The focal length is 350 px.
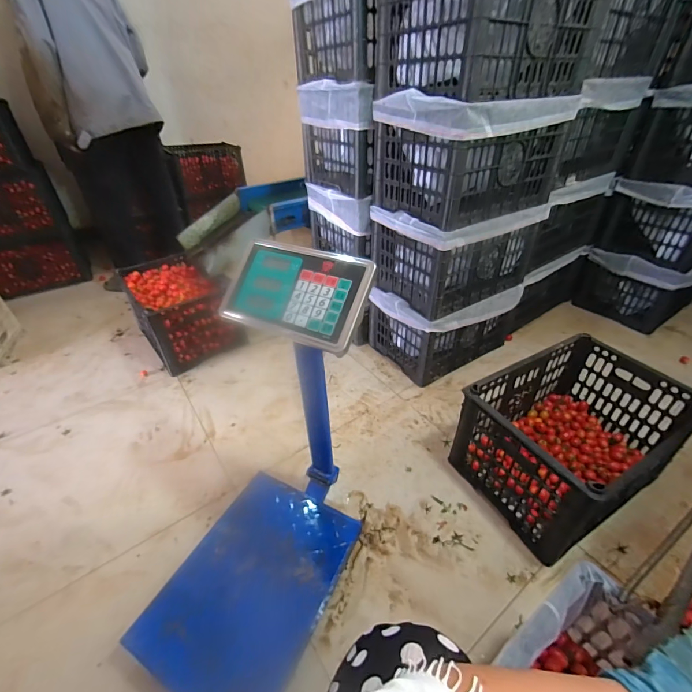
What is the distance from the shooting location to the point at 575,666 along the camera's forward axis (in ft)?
1.86

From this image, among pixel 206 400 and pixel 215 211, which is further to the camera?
pixel 215 211

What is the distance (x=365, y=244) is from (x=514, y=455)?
0.82m

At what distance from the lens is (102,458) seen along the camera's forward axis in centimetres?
104.3

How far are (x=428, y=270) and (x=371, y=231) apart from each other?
10.71 inches

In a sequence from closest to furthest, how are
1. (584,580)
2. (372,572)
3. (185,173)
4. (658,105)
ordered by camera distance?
1. (584,580)
2. (372,572)
3. (658,105)
4. (185,173)

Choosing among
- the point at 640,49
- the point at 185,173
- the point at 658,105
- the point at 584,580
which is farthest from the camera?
the point at 185,173

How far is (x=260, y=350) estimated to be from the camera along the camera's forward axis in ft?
4.67

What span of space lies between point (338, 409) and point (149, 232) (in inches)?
61.20

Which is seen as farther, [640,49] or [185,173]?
[185,173]

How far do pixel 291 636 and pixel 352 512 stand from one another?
29.9 centimetres

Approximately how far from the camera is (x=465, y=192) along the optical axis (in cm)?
89.8

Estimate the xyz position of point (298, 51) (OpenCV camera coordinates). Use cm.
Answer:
(-15.0, -94.0, 112.0)

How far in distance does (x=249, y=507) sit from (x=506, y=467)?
0.61 meters

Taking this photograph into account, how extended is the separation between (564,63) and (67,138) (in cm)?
181.5

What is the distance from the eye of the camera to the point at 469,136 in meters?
0.81

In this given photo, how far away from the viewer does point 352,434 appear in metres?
1.10

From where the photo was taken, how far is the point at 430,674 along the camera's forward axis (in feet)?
0.99

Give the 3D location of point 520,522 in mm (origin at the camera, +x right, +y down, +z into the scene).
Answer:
(421, 426, 847)

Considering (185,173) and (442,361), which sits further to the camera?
(185,173)

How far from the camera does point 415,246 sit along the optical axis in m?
1.05

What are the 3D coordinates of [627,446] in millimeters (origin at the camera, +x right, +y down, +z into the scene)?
(778, 277, 972)

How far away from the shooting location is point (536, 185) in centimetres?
105.5
